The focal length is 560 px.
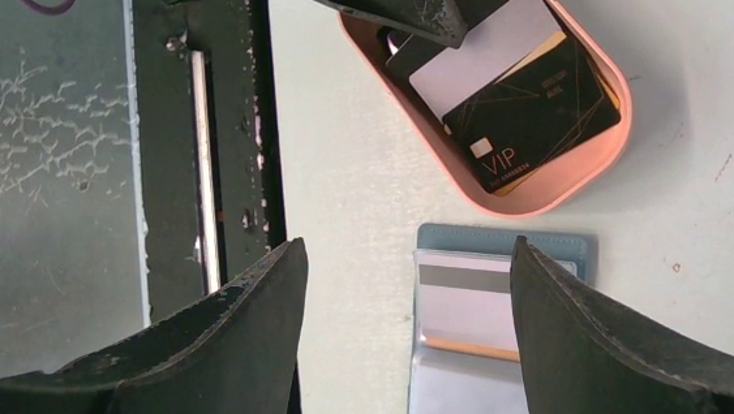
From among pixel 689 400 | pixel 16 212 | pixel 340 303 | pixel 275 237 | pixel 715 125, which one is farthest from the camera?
pixel 16 212

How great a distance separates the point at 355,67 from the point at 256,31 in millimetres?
91

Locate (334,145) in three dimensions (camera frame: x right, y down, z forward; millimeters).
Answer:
(-21, -42, 387)

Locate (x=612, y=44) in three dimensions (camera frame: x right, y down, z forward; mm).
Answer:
(138, -91, 301)

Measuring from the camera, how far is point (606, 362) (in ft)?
0.248

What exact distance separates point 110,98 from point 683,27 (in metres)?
0.433

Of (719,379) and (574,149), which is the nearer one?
(719,379)

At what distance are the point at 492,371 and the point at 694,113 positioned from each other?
0.181 m

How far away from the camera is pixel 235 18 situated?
1.397 feet

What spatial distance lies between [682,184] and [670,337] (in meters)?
0.238

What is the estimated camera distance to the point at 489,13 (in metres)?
0.322

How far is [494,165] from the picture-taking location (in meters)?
0.324

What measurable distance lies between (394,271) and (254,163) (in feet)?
0.437

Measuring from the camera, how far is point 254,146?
416 millimetres

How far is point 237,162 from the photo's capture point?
1.391 ft

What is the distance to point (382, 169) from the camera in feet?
1.211

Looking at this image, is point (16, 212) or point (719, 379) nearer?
point (719, 379)

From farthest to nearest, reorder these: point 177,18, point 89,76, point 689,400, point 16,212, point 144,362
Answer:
point 16,212
point 89,76
point 177,18
point 144,362
point 689,400

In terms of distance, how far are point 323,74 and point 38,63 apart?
0.305 meters

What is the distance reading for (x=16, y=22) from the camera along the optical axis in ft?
1.791

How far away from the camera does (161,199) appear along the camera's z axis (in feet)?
1.495

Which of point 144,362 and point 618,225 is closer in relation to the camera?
point 144,362

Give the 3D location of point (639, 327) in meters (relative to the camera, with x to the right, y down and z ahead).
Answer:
(0.044, 0.019, 0.087)
